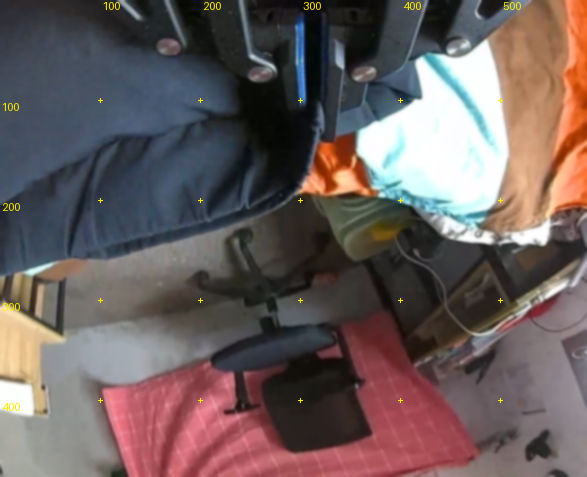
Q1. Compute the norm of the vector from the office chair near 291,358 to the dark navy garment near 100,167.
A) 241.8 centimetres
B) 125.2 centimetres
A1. B

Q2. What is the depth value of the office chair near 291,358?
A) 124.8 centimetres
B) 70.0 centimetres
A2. A

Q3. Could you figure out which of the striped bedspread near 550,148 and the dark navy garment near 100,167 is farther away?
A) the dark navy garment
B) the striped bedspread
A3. B

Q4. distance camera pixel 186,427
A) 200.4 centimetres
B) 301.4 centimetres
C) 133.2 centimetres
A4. C

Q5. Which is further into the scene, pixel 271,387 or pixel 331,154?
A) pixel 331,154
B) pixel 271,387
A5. B

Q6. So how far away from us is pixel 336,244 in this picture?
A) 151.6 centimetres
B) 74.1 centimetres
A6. A

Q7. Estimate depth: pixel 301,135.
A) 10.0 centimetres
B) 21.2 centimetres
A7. A

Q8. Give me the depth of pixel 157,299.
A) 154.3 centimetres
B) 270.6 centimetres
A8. A

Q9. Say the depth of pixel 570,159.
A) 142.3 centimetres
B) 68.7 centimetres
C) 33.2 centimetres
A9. C

